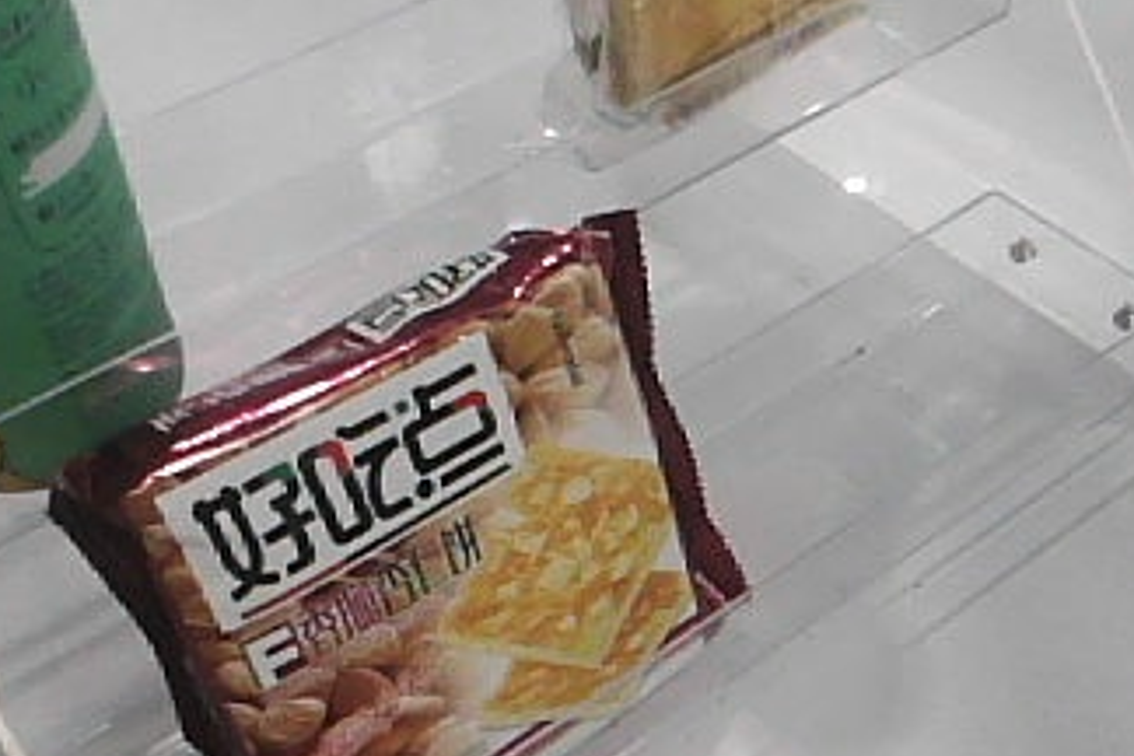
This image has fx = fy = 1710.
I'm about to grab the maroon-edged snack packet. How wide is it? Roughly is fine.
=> 5 inches.
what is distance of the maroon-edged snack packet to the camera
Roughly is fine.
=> 15 inches.
